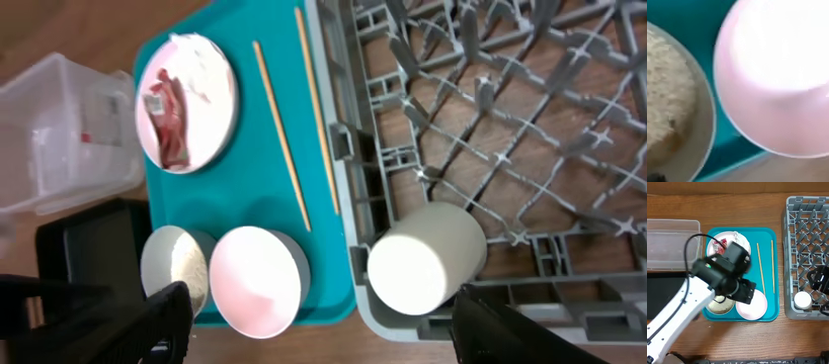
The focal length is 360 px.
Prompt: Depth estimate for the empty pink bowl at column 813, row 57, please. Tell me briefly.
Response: 24.2 cm or so.

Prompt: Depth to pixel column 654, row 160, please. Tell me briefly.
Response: The depth is 25.2 cm.

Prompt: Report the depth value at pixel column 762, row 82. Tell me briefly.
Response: That's 24.1 cm.

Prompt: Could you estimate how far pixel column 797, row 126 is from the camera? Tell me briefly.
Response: About 23.5 cm from the camera.

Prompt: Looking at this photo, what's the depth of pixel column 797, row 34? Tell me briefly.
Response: Approximately 23.4 cm.

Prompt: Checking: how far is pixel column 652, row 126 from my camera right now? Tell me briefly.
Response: Approximately 25.0 cm.

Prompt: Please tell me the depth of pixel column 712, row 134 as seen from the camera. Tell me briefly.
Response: I'd estimate 20.7 cm.

